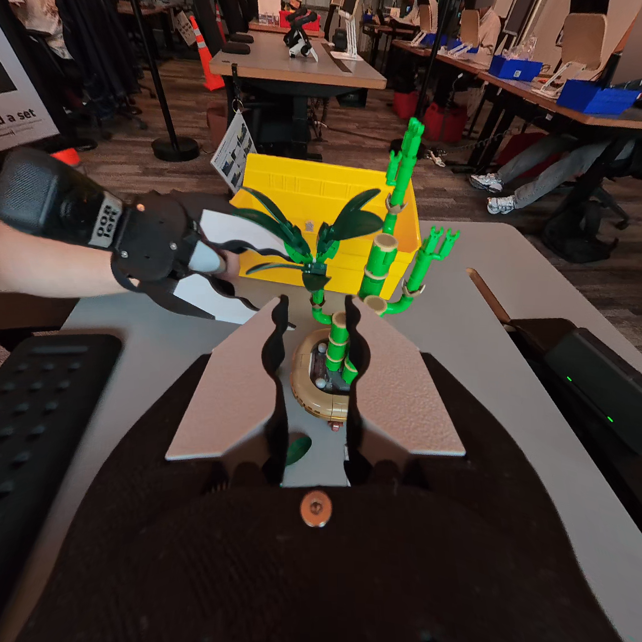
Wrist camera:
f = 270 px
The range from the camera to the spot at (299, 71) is 1.132 m.
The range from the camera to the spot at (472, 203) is 2.208 m.
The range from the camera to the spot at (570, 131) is 1.533 m.
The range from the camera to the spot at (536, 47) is 4.710 m.
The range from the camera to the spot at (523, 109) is 1.838 m.
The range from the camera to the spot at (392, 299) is 0.405 m.
